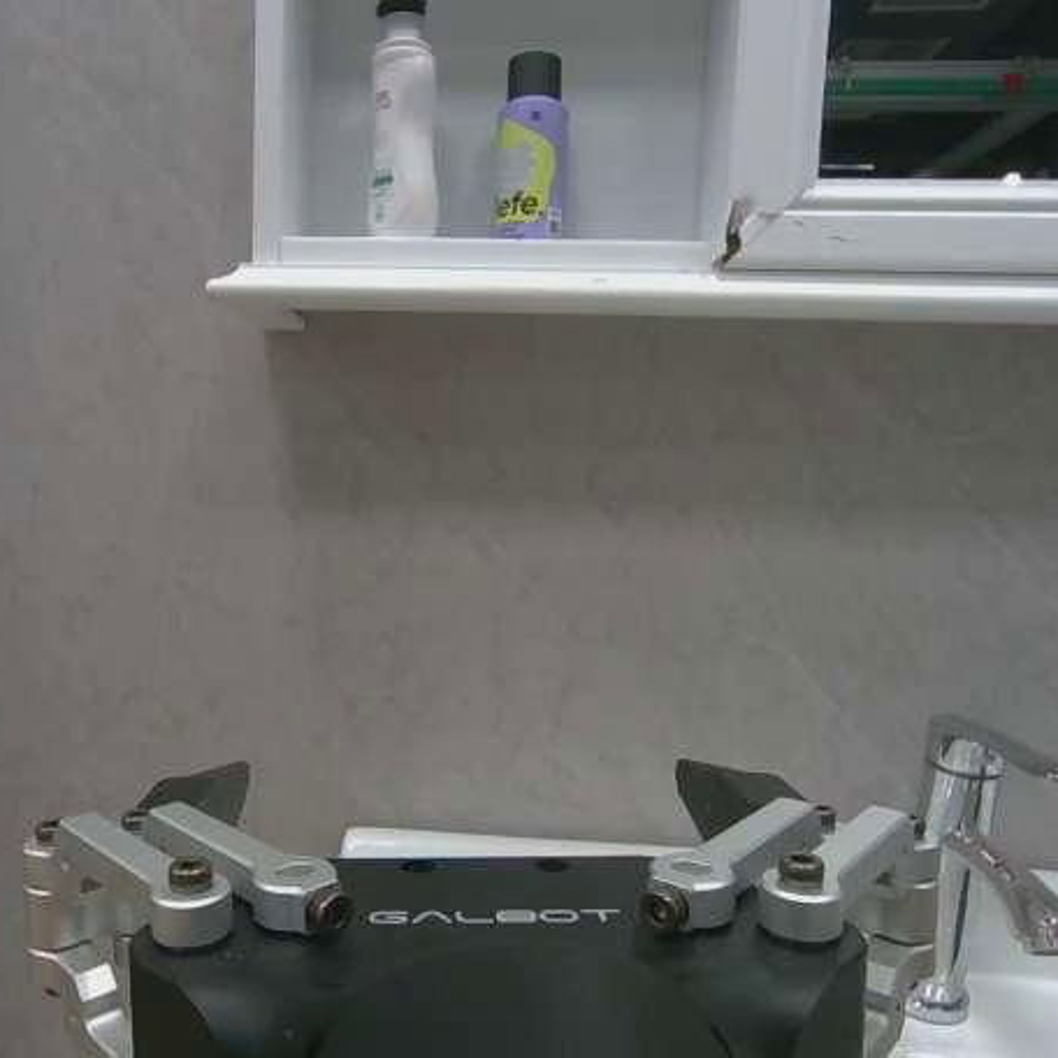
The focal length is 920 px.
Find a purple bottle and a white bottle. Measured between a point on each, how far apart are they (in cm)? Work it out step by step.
Purple bottle: at (534, 117), depth ~ 54.6 cm
White bottle: at (404, 82), depth ~ 54.4 cm
Gap across the image ~ 8.1 cm
Depth gap = 54.6 - 54.4 = 0.2 cm
Total distance = sqrt(gap across the image**2 + depth gap**2) = sqrt(8.1**2 + 0.2**2) = 8.1 cm
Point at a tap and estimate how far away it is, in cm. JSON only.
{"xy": [966, 755], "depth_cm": 52.7}
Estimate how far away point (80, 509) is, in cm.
66.6
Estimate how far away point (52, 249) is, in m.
0.646
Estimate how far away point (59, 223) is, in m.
0.644
